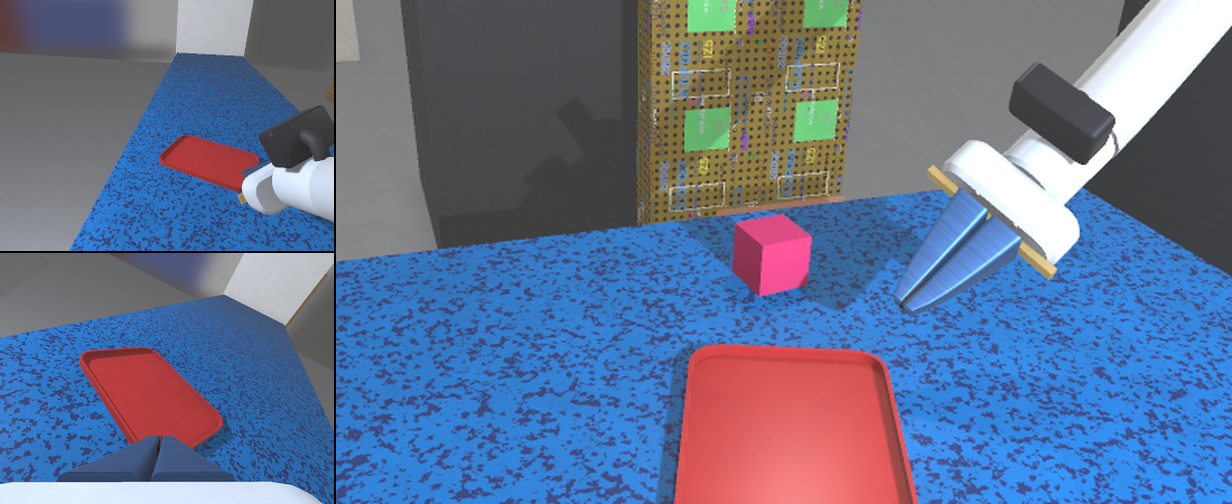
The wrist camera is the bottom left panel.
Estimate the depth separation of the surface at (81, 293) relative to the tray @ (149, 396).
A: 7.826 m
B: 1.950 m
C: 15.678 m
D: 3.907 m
B
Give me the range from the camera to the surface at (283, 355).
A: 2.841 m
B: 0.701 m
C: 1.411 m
B
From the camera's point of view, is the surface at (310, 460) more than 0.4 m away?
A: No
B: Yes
A
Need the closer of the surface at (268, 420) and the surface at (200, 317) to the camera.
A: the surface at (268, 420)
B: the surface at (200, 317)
A
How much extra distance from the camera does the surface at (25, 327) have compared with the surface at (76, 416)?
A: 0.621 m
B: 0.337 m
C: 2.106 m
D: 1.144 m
D
